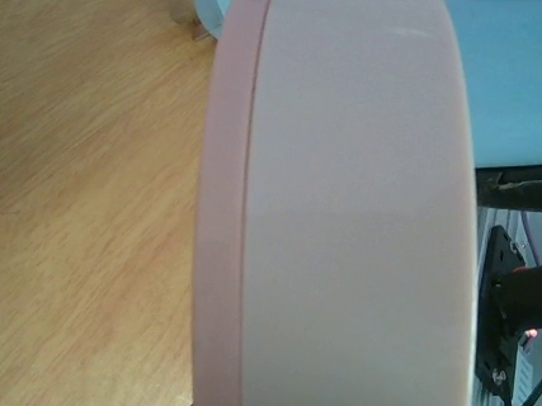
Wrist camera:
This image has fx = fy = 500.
Would you say the spot at pixel (107, 363) is behind the spot at pixel (227, 124), depth-wise, from the camera's view? (Y/N)
Y.
How far off is the spot at pixel (382, 52) from the spot at pixel (41, 296), in mm? A rough figure will do.
It's about 203 mm.
which one closer to camera, the spot at pixel (41, 296) or the spot at pixel (382, 52)?
Should be the spot at pixel (382, 52).
